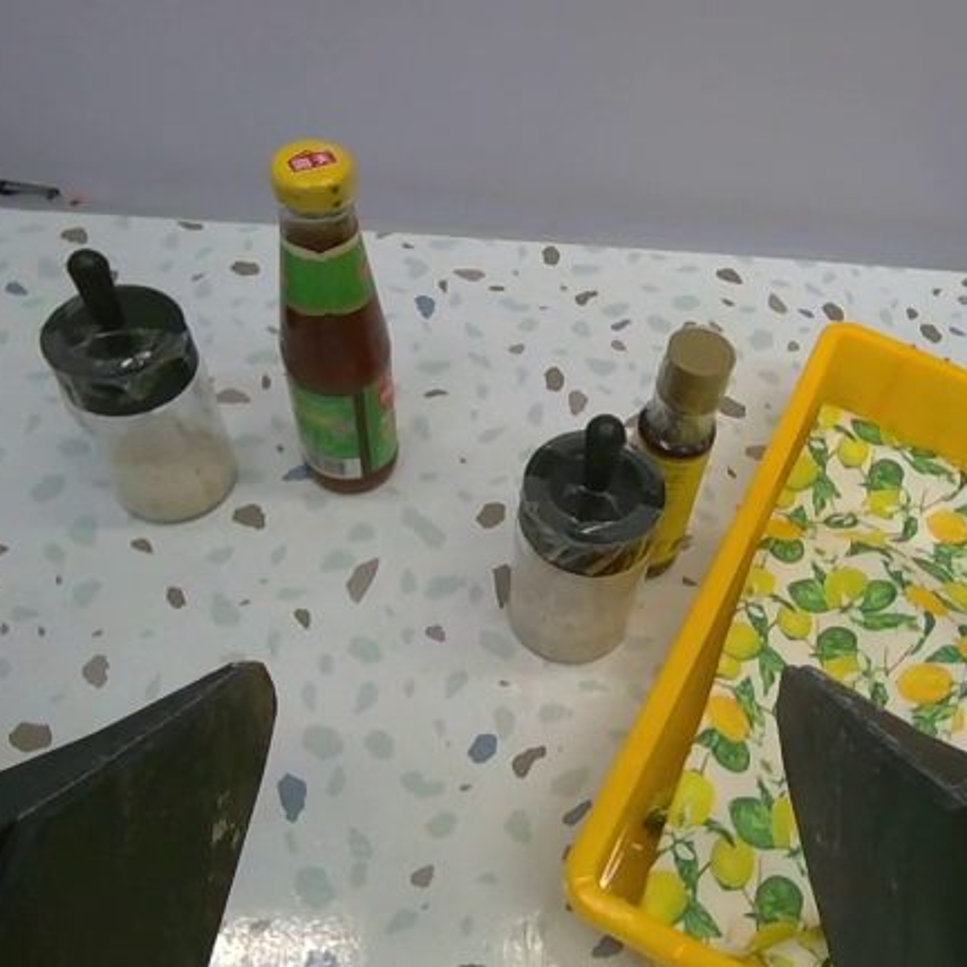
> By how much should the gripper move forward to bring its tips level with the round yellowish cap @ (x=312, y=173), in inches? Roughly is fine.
10
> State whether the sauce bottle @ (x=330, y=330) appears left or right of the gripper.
left
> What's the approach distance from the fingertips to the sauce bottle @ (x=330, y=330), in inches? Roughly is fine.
10
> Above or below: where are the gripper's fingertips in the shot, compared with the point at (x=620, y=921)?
above
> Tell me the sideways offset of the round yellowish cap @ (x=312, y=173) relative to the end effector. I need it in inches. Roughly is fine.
left by 4
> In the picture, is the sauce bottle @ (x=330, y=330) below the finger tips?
no
